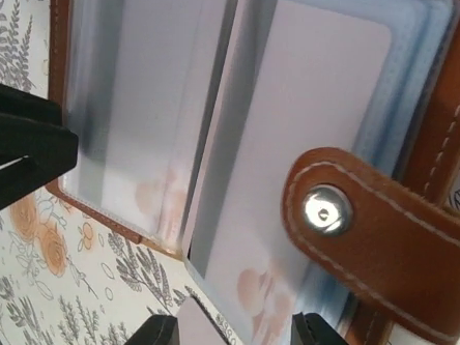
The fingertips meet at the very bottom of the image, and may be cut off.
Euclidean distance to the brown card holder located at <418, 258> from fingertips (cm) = 4
